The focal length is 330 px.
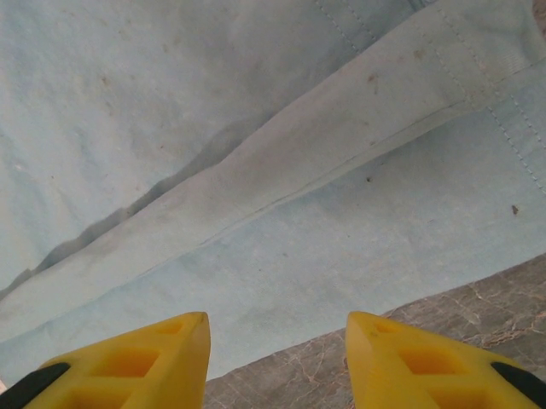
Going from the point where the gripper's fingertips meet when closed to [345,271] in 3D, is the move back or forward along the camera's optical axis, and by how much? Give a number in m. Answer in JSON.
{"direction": "forward", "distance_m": 0.049}

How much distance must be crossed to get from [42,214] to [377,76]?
0.579ft

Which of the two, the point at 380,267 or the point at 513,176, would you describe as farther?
the point at 380,267

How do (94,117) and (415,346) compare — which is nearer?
(415,346)

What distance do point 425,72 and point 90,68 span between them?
13.0 centimetres

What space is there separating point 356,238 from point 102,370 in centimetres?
9.9

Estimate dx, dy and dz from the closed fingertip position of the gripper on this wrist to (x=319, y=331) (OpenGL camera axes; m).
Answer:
(0.020, -0.026, -0.064)

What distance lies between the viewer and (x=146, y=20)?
0.412ft

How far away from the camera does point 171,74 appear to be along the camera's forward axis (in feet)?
0.43

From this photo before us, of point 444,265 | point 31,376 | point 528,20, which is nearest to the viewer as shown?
point 31,376

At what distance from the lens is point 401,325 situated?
0.08 m

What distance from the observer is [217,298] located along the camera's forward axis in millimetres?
165

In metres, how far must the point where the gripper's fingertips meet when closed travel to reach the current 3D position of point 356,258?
0.06

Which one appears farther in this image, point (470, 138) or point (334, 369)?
point (334, 369)

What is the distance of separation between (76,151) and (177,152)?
0.05 m

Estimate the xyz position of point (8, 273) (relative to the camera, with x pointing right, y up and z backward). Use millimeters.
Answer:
(-161, -43, -199)

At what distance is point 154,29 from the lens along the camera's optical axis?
12.6 centimetres

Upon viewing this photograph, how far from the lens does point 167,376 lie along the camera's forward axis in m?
0.06

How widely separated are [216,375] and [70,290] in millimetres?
95

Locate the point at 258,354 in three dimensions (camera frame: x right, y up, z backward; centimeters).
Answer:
(-0.9, -7.9, -17.1)

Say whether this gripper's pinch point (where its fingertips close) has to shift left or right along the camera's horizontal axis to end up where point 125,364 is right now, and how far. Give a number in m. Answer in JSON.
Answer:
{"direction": "left", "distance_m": 0.033}

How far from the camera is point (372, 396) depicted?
0.07m

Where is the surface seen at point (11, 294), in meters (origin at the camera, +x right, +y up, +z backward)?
(-0.163, -0.057, -0.204)

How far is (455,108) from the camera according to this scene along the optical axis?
11.1 cm

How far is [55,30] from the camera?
136 millimetres

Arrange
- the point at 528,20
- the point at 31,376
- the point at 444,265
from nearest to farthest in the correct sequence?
the point at 31,376, the point at 528,20, the point at 444,265

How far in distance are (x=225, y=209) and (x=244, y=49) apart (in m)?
0.06
